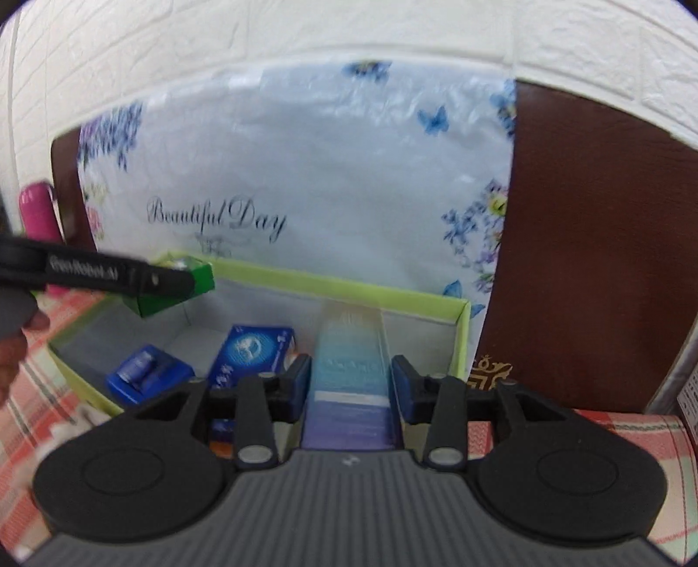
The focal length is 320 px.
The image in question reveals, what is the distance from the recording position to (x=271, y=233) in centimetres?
24.9

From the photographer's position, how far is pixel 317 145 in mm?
206

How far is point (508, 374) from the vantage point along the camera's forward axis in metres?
0.239

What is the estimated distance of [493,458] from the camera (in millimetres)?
53

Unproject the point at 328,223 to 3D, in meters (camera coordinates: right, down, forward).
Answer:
(-0.015, -0.042, 0.229)

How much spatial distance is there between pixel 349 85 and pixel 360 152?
1.83 inches

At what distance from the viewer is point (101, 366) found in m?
0.211

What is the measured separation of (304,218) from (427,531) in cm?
21.8

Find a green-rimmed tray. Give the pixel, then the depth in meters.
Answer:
(384, 290), 0.227 meters

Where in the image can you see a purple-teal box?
(349, 384)

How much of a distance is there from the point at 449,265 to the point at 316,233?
0.098m

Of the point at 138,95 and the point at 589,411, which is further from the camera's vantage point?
the point at 138,95

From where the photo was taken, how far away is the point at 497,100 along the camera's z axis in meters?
0.157

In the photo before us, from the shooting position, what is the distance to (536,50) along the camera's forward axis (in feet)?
0.481

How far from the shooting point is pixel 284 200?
0.764 feet

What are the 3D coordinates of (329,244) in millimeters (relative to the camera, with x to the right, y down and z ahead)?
(-15, -28, 237)

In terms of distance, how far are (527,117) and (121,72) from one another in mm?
410

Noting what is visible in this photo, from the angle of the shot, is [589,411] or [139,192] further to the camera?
[139,192]

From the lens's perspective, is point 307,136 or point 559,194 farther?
point 307,136
